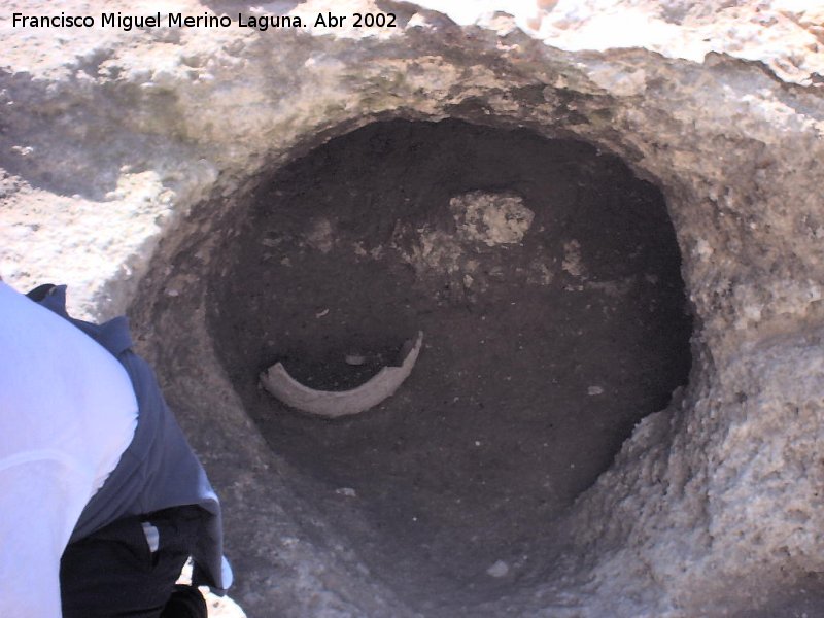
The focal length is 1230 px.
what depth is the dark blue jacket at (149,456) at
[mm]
I'd estimate 1701 mm.
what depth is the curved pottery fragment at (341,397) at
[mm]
I'd estimate 2719 mm.
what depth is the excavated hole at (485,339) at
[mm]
I'd estimate 2852 mm.
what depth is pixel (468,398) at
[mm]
I'd estimate 2777 mm.
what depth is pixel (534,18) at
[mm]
I'd estimate 2069 mm.
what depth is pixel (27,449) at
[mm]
I'd estimate 1458 mm.
